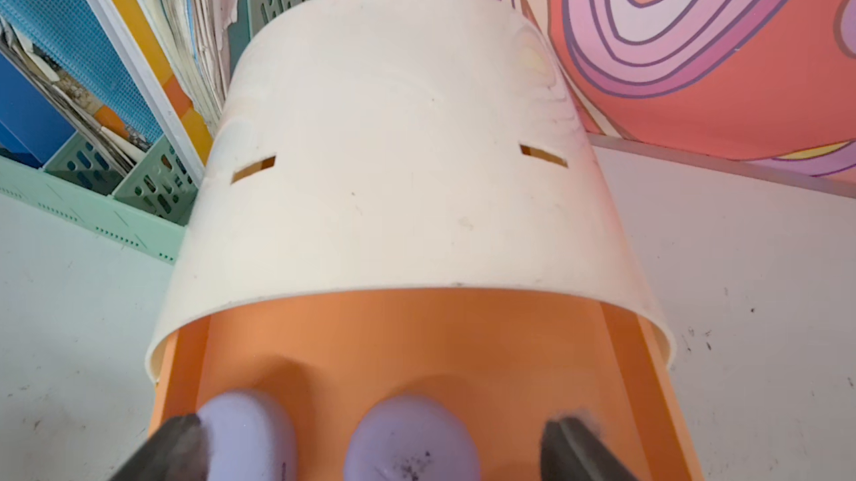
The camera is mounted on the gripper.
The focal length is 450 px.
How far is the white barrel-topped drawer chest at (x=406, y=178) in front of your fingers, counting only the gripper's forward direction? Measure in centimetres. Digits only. 8.3
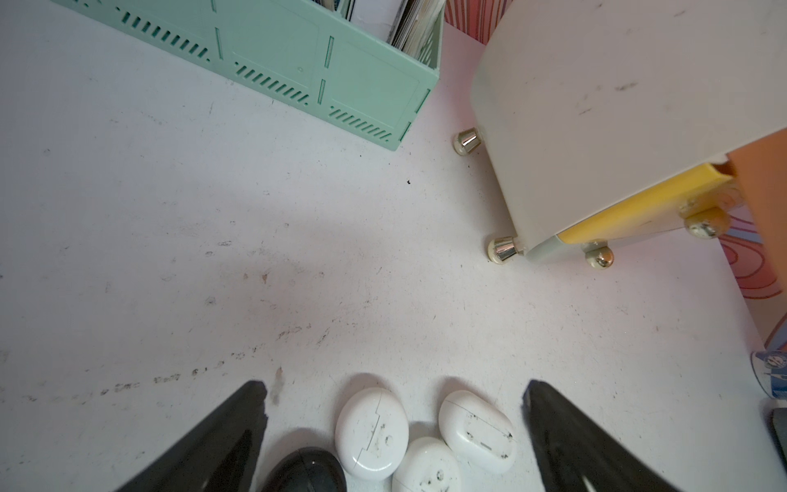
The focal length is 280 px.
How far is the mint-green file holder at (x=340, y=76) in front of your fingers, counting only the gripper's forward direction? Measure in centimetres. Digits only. 19.2
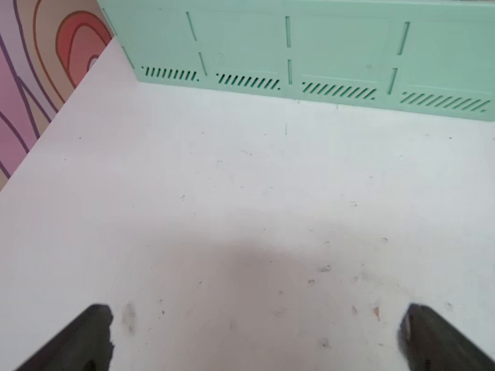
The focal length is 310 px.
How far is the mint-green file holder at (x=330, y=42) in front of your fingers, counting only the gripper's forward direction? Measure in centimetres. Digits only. 17.1
